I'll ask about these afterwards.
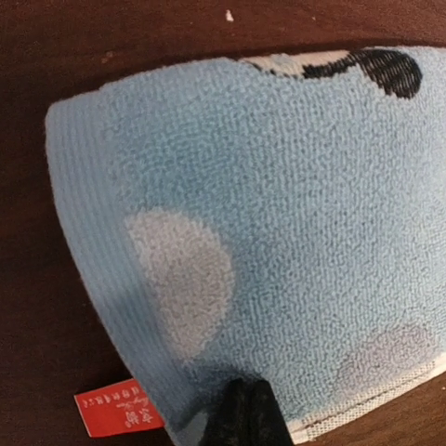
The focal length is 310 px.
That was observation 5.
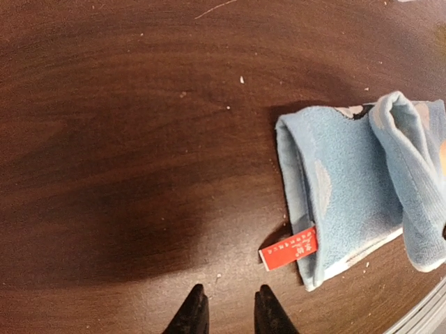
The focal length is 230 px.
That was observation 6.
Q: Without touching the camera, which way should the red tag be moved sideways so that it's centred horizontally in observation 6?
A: left
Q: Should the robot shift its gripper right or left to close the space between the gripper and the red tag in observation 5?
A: left
